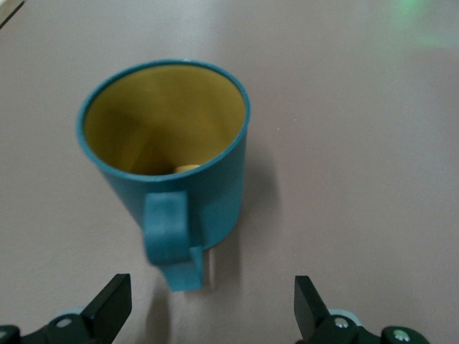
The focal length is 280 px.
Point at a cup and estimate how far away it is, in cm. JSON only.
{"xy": [172, 158], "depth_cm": 20.7}
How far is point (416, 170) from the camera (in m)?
0.226
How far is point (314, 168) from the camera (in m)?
0.227
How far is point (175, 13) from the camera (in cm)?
39.1
